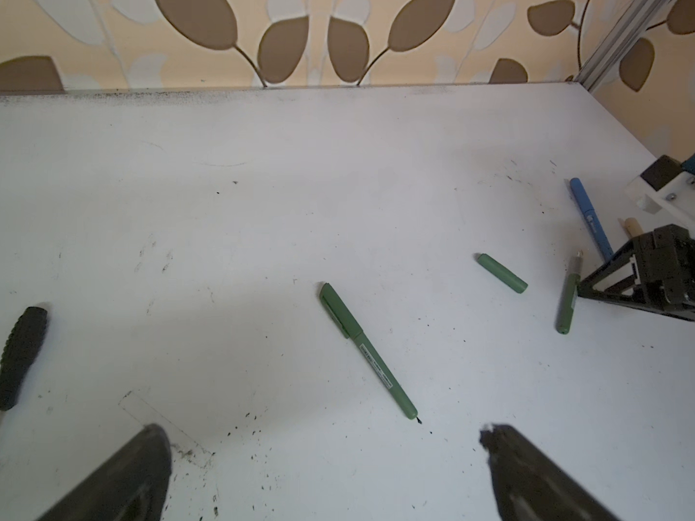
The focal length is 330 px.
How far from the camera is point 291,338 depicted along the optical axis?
0.986 feet

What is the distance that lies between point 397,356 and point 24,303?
33.6cm

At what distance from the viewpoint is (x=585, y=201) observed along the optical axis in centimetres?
47.3

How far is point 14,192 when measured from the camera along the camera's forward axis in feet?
1.047

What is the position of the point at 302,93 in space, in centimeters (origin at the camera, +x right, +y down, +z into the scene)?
(-7.1, -24.1, 49.8)

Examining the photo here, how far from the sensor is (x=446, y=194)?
0.442 m

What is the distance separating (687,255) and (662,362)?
0.139 metres

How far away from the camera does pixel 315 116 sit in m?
0.477

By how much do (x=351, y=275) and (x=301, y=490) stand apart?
184 mm

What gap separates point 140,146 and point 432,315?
38.8cm

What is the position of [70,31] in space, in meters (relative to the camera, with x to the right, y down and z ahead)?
(-0.346, -0.266, 0.385)

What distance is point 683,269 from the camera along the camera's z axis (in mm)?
288

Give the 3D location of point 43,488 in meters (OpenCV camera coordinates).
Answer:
(-0.209, 0.147, 0.213)

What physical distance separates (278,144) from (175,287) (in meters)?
0.223

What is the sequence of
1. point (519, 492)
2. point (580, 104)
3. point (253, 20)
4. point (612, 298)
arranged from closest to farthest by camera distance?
1. point (519, 492)
2. point (612, 298)
3. point (253, 20)
4. point (580, 104)

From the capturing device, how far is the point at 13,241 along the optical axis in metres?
0.293

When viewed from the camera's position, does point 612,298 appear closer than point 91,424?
No

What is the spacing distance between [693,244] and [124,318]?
1.653ft

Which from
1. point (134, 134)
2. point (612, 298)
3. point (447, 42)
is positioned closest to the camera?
point (612, 298)

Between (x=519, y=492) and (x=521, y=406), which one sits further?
(x=521, y=406)

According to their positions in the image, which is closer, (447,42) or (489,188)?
(489,188)

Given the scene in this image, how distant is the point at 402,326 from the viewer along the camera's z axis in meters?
0.330

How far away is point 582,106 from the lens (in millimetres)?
640
